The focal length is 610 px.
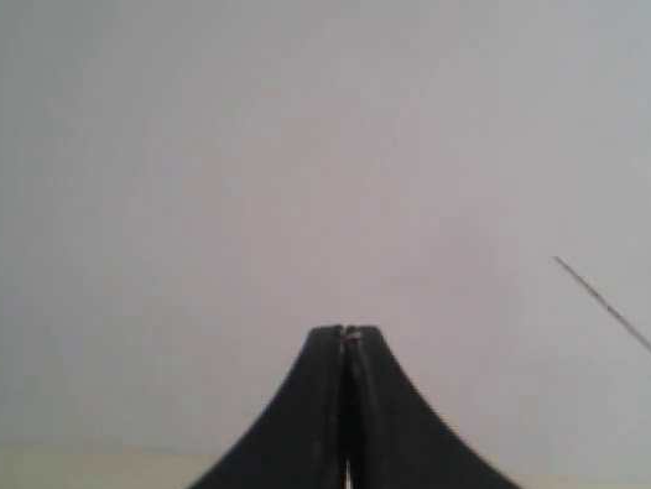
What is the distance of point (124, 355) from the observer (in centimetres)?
65.9

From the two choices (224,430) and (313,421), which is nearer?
(313,421)

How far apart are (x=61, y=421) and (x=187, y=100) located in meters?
0.363

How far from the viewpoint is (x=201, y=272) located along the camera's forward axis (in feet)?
2.131

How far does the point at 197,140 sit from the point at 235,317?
0.195 meters

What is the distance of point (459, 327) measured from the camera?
0.721 m

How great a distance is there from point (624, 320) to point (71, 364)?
0.640m

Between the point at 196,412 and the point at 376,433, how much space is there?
649mm

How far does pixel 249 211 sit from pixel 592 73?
404mm

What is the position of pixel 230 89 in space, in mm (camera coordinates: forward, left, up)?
(602, 94, 154)

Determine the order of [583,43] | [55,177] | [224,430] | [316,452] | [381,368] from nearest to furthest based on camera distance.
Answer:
[316,452] < [381,368] < [55,177] < [583,43] < [224,430]

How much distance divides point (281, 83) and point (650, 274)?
502 millimetres

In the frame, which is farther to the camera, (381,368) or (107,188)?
(107,188)

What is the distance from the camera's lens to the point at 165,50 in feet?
1.910

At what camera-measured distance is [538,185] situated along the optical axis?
68.7 centimetres

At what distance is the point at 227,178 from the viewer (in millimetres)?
627

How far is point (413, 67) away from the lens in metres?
0.626

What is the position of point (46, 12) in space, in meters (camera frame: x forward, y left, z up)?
(0.557, 0.255, 0.212)

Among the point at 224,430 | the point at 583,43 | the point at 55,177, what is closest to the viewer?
the point at 55,177

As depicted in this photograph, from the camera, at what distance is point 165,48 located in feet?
1.909

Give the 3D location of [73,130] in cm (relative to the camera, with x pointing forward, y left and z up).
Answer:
(59.0, 24.2, 11.0)

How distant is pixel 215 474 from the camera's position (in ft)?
0.236

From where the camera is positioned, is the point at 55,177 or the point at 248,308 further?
the point at 248,308
